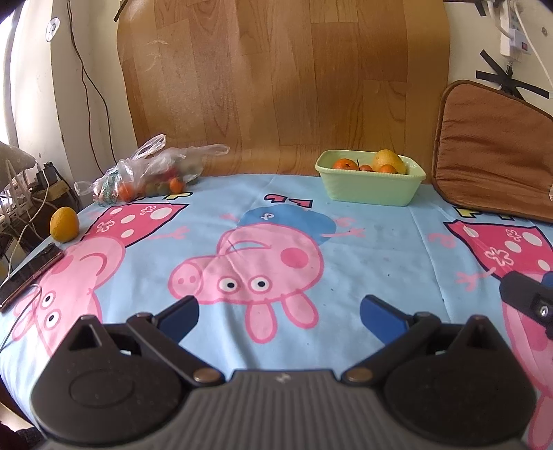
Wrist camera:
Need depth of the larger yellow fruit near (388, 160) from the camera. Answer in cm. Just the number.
41.3
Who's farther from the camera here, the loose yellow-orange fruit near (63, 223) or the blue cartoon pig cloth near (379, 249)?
loose yellow-orange fruit
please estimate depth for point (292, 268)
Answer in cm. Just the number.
25.7
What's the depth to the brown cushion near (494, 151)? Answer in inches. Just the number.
15.2
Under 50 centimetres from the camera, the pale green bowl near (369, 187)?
Yep.
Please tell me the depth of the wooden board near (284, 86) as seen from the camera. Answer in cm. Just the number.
44.9
